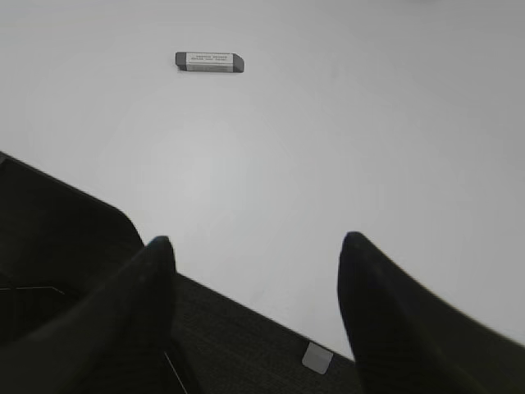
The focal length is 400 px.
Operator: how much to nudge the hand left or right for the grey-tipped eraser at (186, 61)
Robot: Estimate: 6.3 cm to the left.
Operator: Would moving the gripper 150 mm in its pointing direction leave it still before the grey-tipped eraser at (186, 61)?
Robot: Yes.
